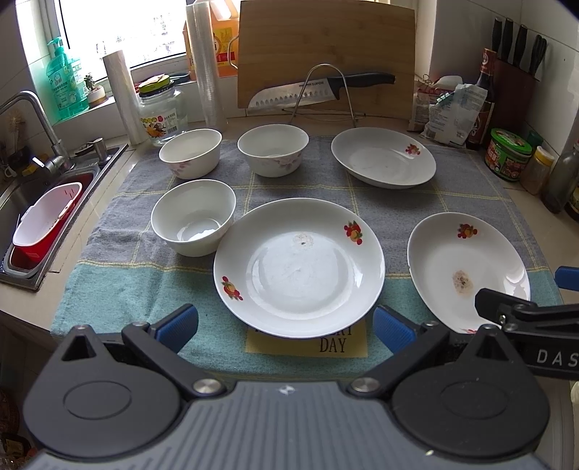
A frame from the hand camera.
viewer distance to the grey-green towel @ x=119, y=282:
12.3 inches.
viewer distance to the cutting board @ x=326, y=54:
16.9 inches.
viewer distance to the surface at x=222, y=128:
21.7 inches.
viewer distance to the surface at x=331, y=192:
15.7 inches.
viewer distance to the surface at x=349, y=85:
17.4 inches.
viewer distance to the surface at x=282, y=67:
17.9 inches.
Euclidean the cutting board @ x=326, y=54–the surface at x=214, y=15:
10.5 inches.
